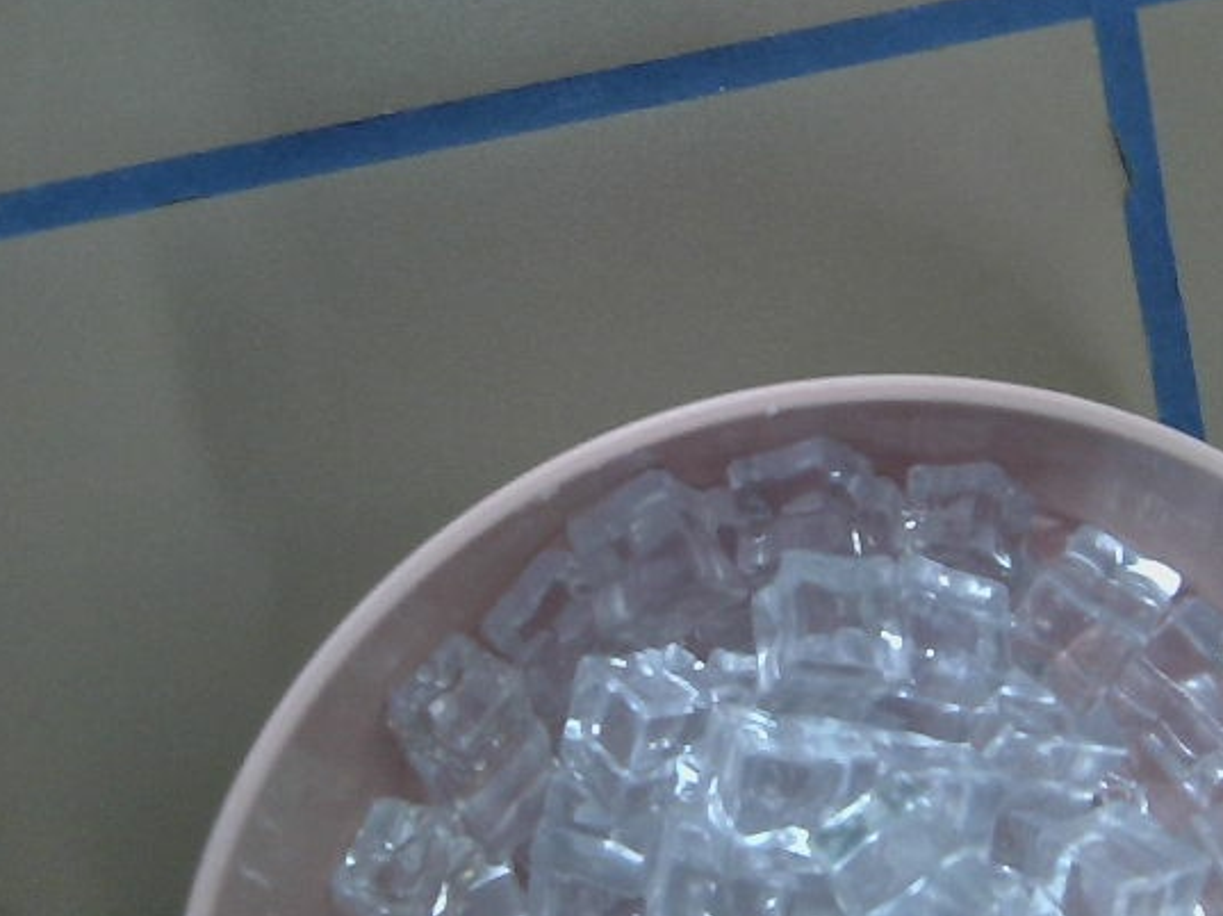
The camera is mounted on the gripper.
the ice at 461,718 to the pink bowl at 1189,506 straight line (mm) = 128
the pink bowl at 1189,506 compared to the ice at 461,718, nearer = pink bowl
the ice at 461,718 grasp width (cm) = 3.4
